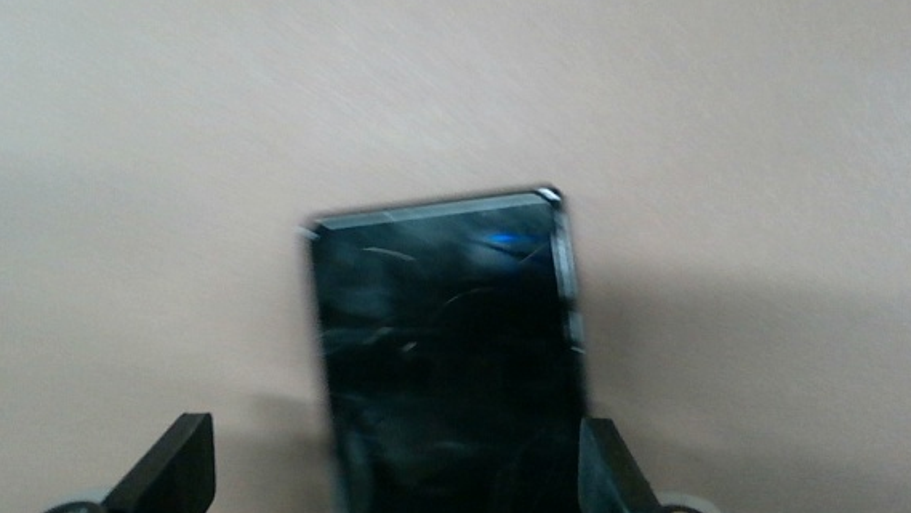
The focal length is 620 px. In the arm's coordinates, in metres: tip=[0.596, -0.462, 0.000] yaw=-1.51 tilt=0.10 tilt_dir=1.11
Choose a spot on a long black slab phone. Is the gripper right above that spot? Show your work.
Long black slab phone: at (449, 380)
Spot straight below the gripper: (400, 423)
Gap right in the image ≈ 0.013 m
Gap up in the image ≈ 0.012 m
Image right, in the arm's axes = (cos(yaw), sin(yaw)) = (cos(-1.51), sin(-1.51)) = (0.061, -0.998)
Image up, in the arm's axes = (-sin(yaw), cos(yaw)) = (0.998, 0.061)
Move = gap right · image right + gap up · image up = 0.013 · (0.061, -0.998) + 0.012 · (0.998, 0.061) = (0.013, -0.012) m
Target = tip + move = (0.596, -0.462) + (0.013, -0.012) = (0.609, -0.474) m
Length of the move = √(0.013² + (-0.012)²) = 0.018 m
Lined up (within 0.02 m)? 0.018 < 0.02, so yes
